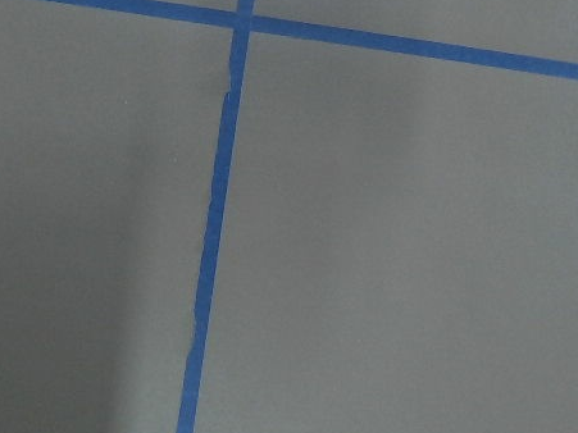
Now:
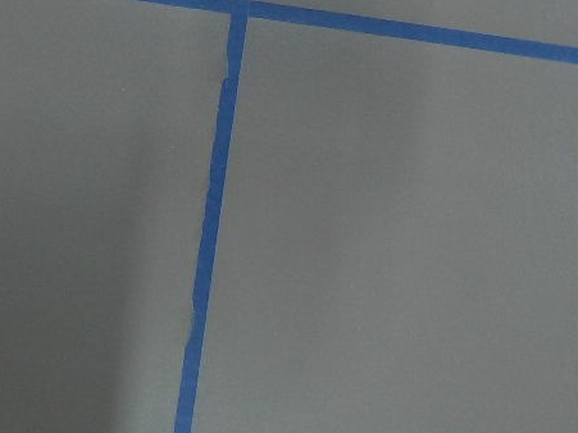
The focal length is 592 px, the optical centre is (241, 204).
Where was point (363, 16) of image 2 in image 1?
[363, 30]
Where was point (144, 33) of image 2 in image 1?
[147, 47]
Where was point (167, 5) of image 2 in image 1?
[170, 19]
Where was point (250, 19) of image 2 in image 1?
[252, 34]
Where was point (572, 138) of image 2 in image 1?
[569, 153]
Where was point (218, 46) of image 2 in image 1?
[220, 60]
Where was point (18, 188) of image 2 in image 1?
[22, 200]
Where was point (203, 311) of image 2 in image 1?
[204, 323]
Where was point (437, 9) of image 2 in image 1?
[437, 24]
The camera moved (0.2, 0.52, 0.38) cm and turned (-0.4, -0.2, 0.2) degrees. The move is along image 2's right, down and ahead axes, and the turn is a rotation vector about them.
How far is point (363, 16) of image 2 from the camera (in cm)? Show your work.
Match in image 1: (363, 30)
Lens distortion: small
Corrected for the turn = (363, 30) rotated by (0.4, 0.2, -0.2) degrees = (365, 25)
Disparity in y = 25 - 16 = 9 px, too small to triangulate
Depth ≈ 36.1 cm
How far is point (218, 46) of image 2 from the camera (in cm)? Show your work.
Match in image 1: (220, 60)
Lens distortion: small
Corrected for the turn = (220, 60) rotated by (0.4, 0.2, -0.2) degrees = (222, 56)
Disparity in y = 56 - 46 = 10 px
Pixels from centre = 56 - 204 = -148 px
Depth = (focal length · move down - pixels from centre · move ahead) / disparity = (592 · 0.52 - (-148) · 0.38) / 10 = (307.84 - (-56.24)) / 10 = 364.08 / 10 = 36.4 cm
